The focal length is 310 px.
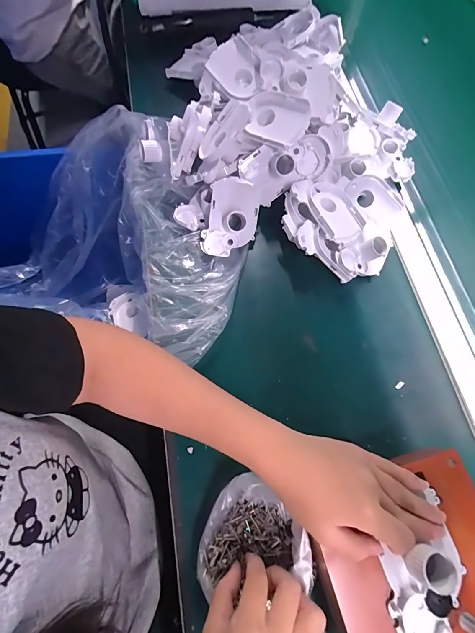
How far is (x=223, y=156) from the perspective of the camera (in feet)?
1.268

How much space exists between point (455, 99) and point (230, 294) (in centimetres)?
160.4

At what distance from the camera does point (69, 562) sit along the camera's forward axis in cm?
24.2

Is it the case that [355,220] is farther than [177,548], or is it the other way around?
[355,220]

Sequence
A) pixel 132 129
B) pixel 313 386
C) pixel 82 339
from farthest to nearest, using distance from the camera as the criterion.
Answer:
pixel 132 129 > pixel 313 386 > pixel 82 339

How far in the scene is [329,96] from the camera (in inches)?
16.14

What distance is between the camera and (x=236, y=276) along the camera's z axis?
0.411 m

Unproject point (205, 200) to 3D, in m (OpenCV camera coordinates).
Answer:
(-0.043, -0.156, 0.423)

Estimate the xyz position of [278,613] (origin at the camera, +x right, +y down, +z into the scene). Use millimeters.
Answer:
(30, 217, 230)

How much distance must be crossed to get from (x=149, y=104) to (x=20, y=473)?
583mm

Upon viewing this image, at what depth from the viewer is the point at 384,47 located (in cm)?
124.2

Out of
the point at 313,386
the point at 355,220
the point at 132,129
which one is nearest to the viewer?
the point at 313,386

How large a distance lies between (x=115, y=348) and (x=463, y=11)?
166.8 centimetres

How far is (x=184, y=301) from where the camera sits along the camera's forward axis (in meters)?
0.401

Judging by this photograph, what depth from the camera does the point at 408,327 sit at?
0.408 m

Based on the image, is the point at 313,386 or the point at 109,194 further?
the point at 109,194

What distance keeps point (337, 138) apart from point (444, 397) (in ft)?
1.150

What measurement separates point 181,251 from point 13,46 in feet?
2.767

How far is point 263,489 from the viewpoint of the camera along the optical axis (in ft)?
0.962

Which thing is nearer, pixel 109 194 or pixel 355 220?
pixel 355 220

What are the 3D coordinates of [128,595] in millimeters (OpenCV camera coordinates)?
(-126, 323, 364)

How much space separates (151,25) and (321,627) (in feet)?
2.672

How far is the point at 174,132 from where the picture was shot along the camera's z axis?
1.353 ft
